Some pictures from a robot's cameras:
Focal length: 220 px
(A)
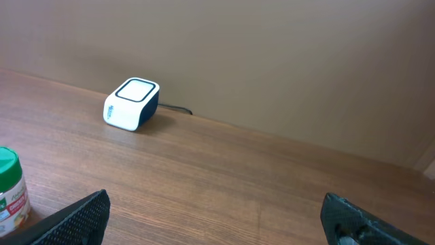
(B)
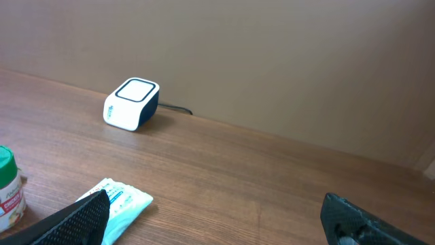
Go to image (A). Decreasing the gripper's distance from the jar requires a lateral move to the left.
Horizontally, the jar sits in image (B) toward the left.
